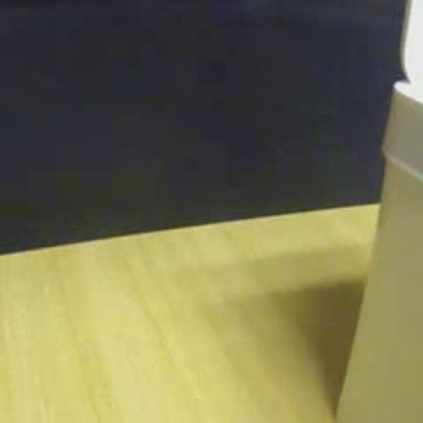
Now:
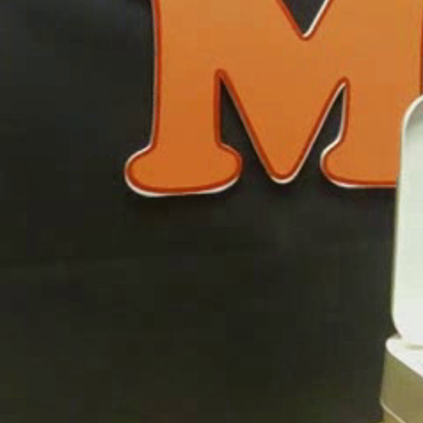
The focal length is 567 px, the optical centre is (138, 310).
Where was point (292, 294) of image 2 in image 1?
[254, 63]
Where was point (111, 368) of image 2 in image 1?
[42, 139]
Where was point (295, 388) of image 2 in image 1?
[252, 171]
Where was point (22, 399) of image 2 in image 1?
out of view
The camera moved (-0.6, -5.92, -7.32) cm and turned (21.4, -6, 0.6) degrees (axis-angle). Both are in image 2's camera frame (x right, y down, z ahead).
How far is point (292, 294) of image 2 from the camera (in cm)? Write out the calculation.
Same point in image 1: (254, 63)
Lens distortion: too large to triangulate
Depth by eye ~ 65.2 cm
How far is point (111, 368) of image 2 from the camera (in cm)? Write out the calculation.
Same point in image 1: (42, 139)
Lens distortion: too large to triangulate
Depth by eye ~ 65.9 cm
